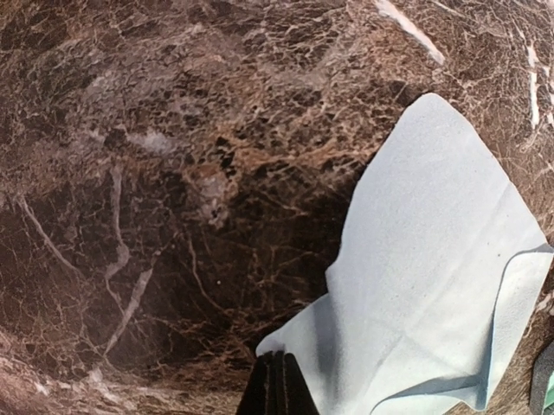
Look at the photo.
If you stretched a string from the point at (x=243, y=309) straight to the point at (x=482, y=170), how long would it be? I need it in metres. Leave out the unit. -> 0.098
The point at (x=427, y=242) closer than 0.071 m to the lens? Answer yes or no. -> no
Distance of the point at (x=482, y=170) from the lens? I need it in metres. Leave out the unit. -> 0.088
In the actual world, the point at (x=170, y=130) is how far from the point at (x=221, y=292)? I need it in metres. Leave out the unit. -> 0.052
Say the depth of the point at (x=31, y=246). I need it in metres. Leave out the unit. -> 0.086
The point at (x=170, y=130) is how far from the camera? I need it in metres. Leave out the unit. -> 0.083
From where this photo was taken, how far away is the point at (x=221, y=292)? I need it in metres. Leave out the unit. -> 0.091
